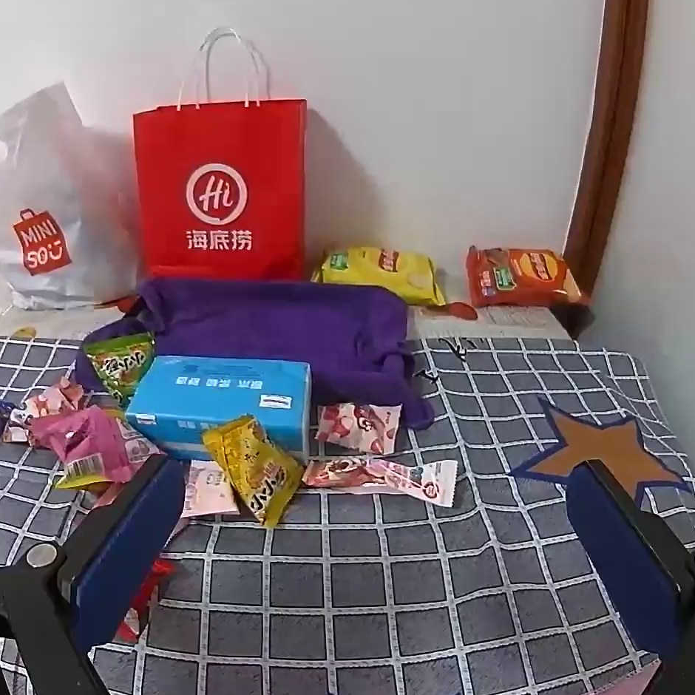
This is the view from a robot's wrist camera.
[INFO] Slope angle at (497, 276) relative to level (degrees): 25°
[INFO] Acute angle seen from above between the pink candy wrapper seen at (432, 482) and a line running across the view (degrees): 11°
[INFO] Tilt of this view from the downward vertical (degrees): 56°
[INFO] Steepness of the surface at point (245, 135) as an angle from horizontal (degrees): 89°
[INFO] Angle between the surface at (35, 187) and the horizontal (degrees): 78°
